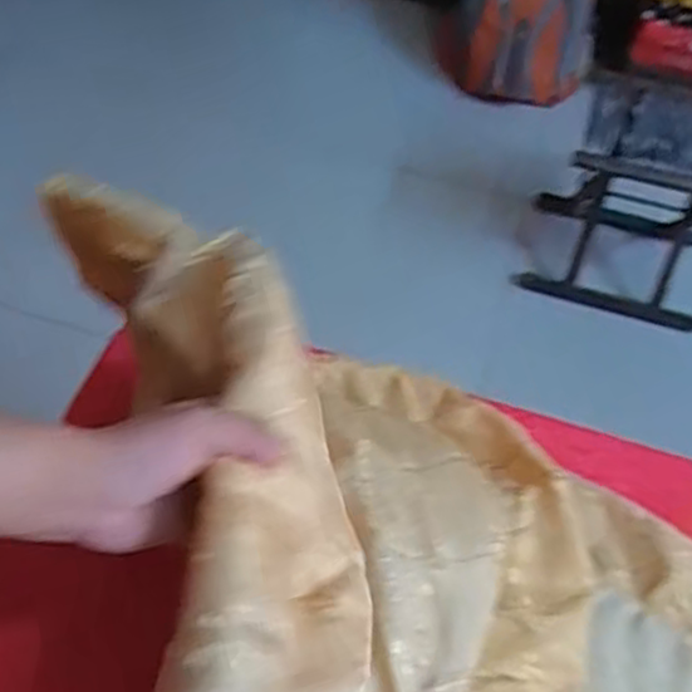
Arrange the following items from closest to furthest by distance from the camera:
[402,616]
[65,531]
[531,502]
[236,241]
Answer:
[65,531] → [236,241] → [402,616] → [531,502]

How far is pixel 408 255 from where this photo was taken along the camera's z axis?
67.15 inches

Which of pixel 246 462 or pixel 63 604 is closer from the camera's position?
pixel 246 462

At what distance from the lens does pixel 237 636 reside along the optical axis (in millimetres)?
370

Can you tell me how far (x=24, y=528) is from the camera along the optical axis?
0.389 meters

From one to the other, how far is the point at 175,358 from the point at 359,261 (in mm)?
1242

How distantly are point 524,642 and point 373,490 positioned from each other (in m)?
0.161

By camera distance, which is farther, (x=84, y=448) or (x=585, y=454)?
(x=585, y=454)

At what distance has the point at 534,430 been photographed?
815mm

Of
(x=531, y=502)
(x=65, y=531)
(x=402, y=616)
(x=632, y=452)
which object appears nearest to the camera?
(x=65, y=531)

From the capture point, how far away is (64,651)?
64.7cm

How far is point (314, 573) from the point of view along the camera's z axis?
21.56 inches

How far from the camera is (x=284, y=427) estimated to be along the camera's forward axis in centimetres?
45.0

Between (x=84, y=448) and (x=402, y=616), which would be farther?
(x=402, y=616)

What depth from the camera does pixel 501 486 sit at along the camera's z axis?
2.484 feet

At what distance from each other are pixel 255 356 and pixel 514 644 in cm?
34.8

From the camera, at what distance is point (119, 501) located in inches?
15.99

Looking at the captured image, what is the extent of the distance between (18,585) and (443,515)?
353 millimetres

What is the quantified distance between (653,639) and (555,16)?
4.887 feet

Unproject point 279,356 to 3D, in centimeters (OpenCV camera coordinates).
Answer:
(-3.7, 0.6, 45.9)

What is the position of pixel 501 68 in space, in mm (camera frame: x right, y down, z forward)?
(350, -631, 1952)

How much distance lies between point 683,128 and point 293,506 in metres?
1.243

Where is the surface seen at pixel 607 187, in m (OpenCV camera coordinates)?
(0.470, -0.287, 1.574)
